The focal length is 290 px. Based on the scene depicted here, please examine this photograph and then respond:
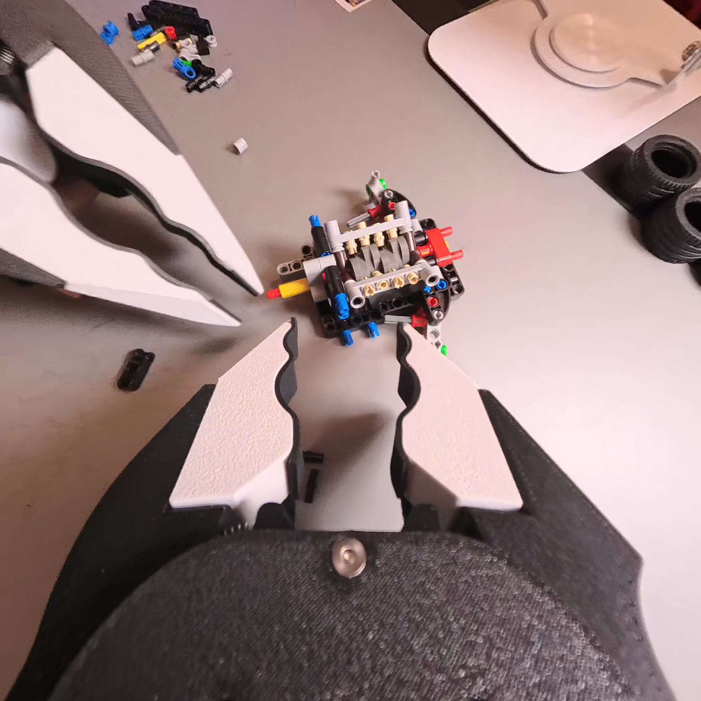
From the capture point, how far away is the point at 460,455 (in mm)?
71

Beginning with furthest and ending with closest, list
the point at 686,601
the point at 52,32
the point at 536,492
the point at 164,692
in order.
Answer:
the point at 686,601, the point at 52,32, the point at 536,492, the point at 164,692

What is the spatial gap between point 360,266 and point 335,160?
11.2 cm

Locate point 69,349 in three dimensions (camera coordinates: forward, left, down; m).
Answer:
(0.170, 0.162, -0.001)

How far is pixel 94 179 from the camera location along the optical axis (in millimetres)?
129

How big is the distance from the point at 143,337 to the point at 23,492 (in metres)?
0.095

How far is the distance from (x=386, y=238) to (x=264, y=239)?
0.085m

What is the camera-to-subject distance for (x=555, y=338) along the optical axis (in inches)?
7.22

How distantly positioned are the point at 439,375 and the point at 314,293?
89 mm

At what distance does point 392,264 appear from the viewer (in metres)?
0.155

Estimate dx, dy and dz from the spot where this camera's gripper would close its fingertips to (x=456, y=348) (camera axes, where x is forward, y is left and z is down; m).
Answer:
(0.027, -0.065, 0.013)

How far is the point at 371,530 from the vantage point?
0.152 metres

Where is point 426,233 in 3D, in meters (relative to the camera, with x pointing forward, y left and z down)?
(0.165, -0.043, -0.065)

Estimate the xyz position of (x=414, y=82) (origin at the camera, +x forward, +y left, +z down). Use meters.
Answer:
(0.234, -0.051, -0.213)

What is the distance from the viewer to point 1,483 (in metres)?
0.151

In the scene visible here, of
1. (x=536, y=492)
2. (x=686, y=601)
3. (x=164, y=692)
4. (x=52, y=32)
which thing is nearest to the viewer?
(x=164, y=692)

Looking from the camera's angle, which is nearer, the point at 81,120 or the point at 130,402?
the point at 81,120

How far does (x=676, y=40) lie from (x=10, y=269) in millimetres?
479

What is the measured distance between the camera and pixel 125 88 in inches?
4.24

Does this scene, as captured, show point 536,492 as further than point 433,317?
No

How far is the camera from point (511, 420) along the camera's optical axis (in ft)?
0.266

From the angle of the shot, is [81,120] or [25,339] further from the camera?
[25,339]

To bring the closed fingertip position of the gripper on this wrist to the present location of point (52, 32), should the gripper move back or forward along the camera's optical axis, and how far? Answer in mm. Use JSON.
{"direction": "back", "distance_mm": 56}

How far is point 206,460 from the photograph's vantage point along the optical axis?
7.0 cm

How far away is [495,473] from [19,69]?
0.617 feet

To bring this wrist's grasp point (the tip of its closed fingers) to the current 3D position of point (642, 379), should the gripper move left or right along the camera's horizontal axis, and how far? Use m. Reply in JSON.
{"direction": "right", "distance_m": 0.177}

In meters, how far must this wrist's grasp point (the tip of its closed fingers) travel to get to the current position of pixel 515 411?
0.110
